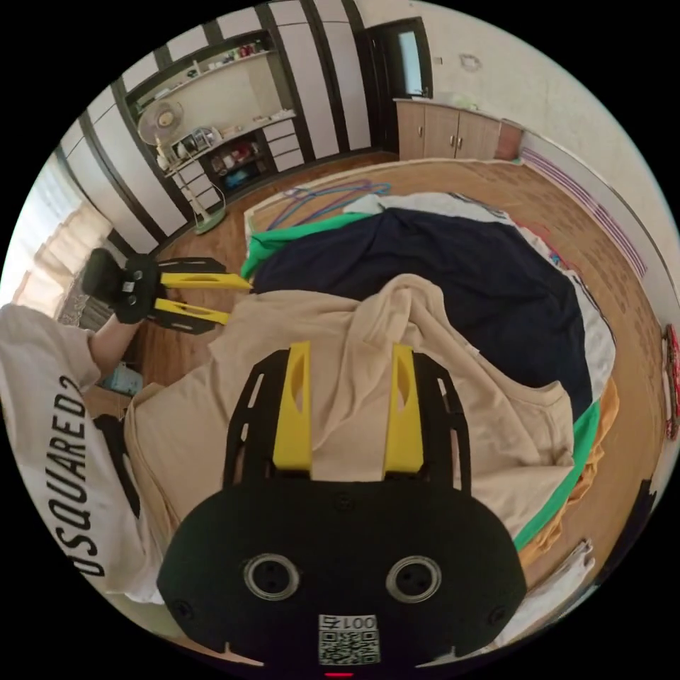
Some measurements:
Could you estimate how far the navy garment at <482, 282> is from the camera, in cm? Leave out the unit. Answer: 26.8
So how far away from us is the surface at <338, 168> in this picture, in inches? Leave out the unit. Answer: 70.9
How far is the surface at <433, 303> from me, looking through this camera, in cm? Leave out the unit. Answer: 24.5
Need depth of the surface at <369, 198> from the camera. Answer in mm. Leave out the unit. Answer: 384
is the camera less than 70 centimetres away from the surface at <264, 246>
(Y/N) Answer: Y
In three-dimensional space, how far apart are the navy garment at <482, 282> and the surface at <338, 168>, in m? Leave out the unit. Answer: 2.561
